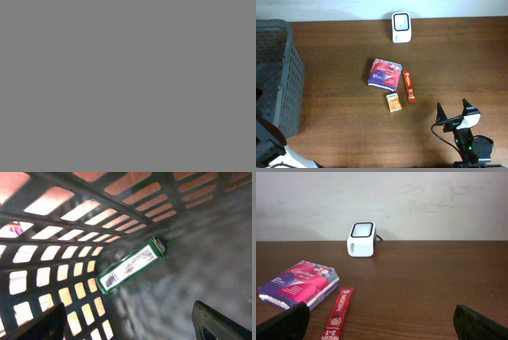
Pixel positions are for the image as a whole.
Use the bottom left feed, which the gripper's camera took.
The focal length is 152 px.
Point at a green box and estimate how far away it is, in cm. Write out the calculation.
Location: (129, 266)
Endpoints: (125, 257), (136, 274)
Apparent size = √((136 − 125)² + (274 − 257)²) = 20 px
Real size ≈ 2.4 cm
Distance from the camera = focal length × real size ÷ apparent size = 152 × 2.4 ÷ 20 = 18.2 cm
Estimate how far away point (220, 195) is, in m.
0.150
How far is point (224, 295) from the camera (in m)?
0.172
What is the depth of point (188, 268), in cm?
18.4
